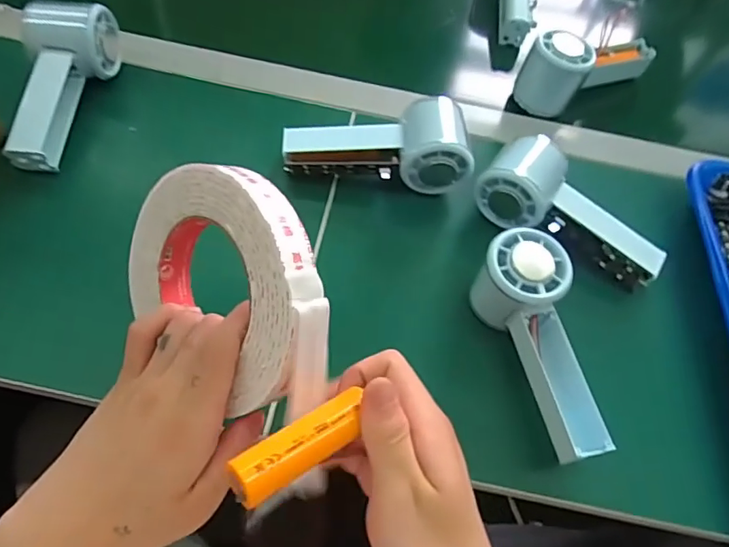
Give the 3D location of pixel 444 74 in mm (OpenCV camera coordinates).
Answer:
(180, -448, 1171)

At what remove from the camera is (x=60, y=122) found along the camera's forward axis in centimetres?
41.6

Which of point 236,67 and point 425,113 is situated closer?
point 425,113

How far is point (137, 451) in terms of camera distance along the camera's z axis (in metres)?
0.25

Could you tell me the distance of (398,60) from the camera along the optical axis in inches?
46.54

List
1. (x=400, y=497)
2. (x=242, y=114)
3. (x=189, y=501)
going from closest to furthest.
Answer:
1. (x=400, y=497)
2. (x=189, y=501)
3. (x=242, y=114)

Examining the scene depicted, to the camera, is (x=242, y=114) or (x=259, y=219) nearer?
(x=259, y=219)

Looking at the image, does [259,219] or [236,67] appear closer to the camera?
[259,219]

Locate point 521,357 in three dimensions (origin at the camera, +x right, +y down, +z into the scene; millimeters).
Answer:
(108, 58, 356)

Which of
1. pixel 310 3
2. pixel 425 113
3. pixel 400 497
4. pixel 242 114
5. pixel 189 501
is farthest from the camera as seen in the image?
pixel 310 3

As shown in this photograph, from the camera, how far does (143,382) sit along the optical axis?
27.6 centimetres

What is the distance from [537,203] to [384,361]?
0.20 meters

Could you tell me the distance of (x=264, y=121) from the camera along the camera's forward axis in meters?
0.47

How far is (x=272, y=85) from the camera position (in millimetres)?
488

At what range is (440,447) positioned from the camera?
245 mm

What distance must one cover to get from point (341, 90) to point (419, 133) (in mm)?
125

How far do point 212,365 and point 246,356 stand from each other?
0.056 feet

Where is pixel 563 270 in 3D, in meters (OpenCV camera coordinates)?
(0.134, -0.002, 0.350)

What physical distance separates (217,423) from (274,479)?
0.06 meters

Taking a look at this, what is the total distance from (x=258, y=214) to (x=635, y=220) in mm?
370

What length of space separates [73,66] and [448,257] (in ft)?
1.13

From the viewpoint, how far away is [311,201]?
0.42 m

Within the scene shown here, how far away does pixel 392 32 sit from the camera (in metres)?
1.16
